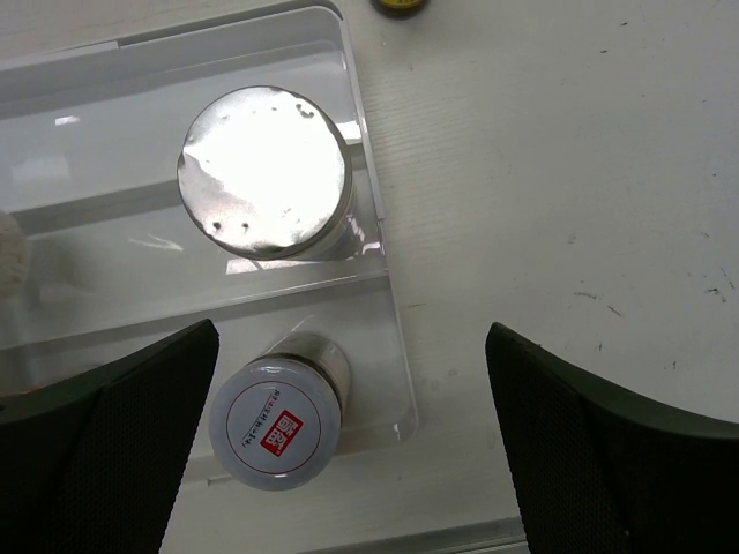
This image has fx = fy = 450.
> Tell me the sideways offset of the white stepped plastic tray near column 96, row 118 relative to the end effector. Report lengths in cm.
left: 17.7 centimetres
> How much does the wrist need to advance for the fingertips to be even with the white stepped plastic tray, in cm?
19.1 centimetres
